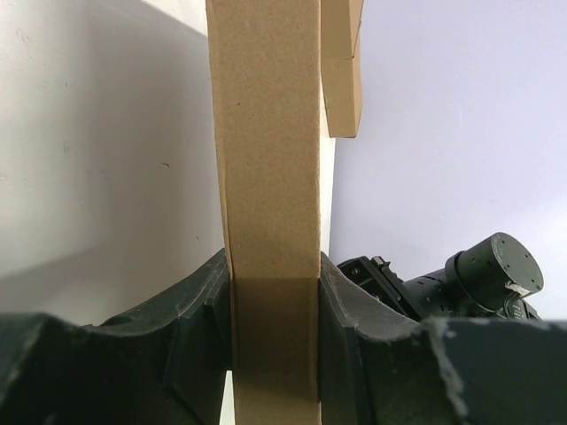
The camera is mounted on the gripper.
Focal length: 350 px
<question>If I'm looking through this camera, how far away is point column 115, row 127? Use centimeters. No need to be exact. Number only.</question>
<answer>16</answer>
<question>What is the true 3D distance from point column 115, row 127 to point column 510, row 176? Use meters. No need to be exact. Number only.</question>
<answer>0.77</answer>
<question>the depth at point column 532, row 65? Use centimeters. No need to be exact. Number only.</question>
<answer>67</answer>
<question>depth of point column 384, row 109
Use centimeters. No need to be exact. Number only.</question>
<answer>75</answer>
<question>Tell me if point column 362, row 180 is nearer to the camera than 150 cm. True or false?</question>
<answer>true</answer>
